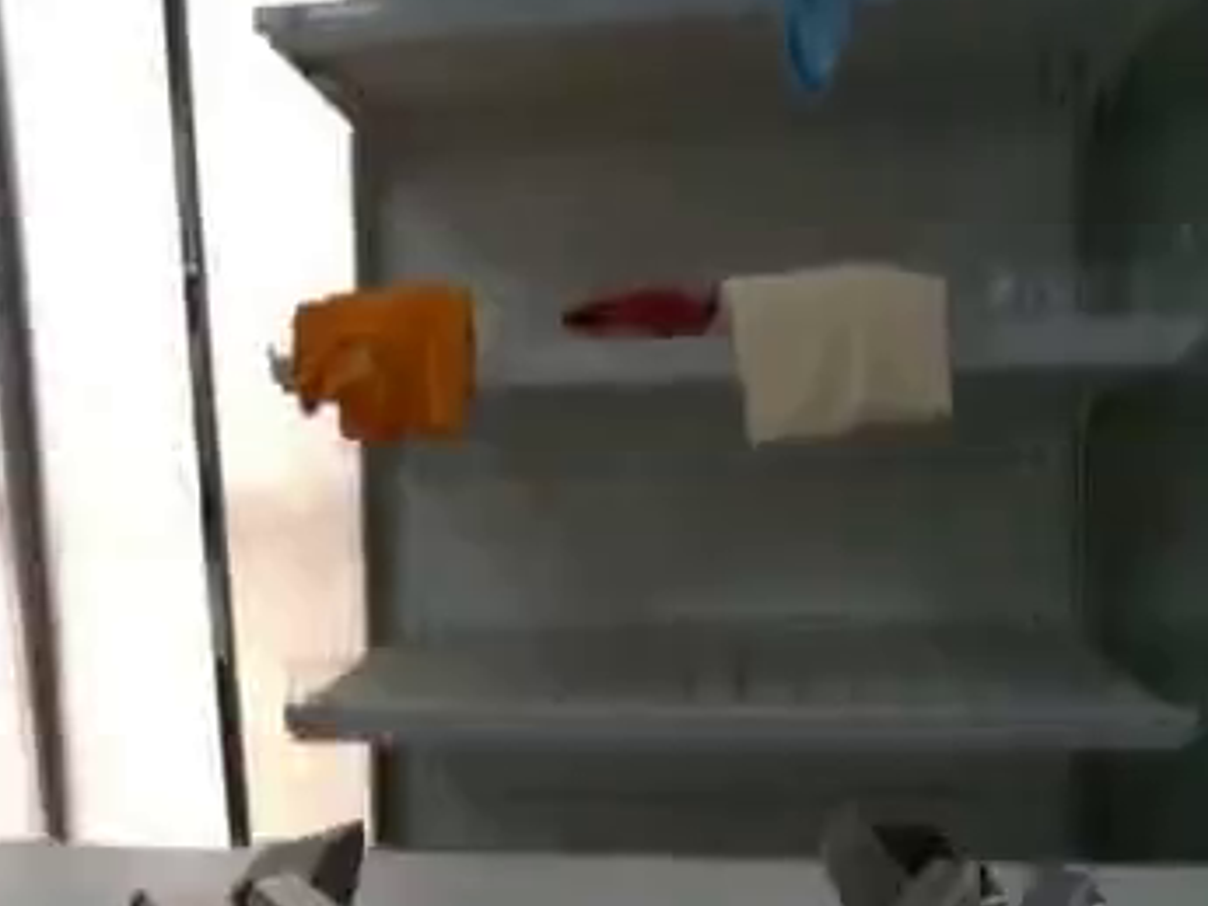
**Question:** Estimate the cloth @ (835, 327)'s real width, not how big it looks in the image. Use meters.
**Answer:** Probably around 0.194 m.

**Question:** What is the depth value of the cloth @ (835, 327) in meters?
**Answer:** Around 1.091 m.

